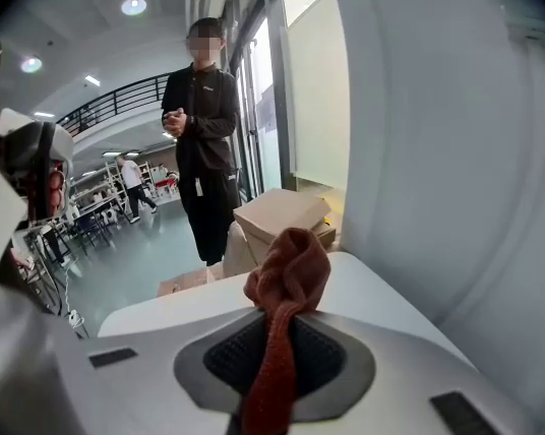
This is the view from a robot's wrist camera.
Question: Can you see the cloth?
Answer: yes

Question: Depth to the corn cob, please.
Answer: I'd need a view that shows the corn cob, and this one doesn't.

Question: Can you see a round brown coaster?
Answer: no

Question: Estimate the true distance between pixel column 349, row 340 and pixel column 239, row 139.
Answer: 2.683 meters

